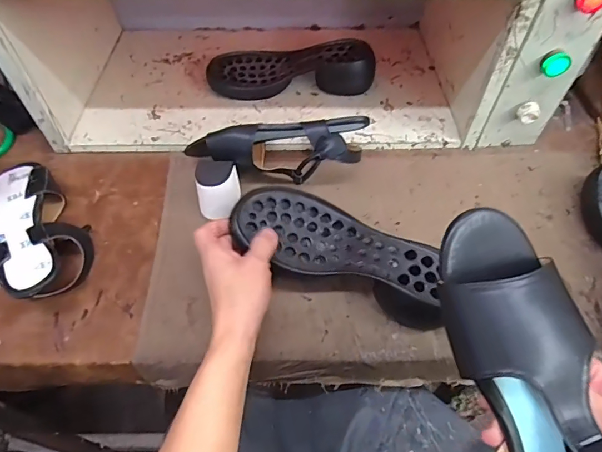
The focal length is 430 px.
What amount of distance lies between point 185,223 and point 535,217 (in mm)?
442

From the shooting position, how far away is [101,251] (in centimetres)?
50.8

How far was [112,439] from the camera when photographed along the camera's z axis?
854 mm

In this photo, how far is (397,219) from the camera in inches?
21.30

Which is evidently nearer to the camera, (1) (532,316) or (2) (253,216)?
(1) (532,316)

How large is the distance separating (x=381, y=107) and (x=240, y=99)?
0.707 feet

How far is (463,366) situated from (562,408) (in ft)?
0.181

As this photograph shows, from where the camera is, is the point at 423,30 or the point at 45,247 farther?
the point at 423,30

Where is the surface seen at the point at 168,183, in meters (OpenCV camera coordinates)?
(-0.177, -0.056, 0.571)

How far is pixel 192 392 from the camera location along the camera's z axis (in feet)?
1.151

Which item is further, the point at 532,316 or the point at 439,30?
the point at 439,30

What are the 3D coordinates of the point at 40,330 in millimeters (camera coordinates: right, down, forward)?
(-275, 110, 452)

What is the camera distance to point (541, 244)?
0.517m

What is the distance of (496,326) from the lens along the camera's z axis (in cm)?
26.7

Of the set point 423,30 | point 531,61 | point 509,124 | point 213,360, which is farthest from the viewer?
point 423,30

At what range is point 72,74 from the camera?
2.002ft

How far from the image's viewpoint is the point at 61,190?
55.5 cm

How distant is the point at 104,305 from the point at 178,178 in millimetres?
191

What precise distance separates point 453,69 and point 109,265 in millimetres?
543

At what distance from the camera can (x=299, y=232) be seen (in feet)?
1.528

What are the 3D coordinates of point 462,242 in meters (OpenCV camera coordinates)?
(0.104, 0.011, 0.276)

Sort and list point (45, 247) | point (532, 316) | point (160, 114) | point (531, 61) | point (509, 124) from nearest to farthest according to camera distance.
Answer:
1. point (532, 316)
2. point (45, 247)
3. point (531, 61)
4. point (509, 124)
5. point (160, 114)

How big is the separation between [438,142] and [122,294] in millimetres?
460
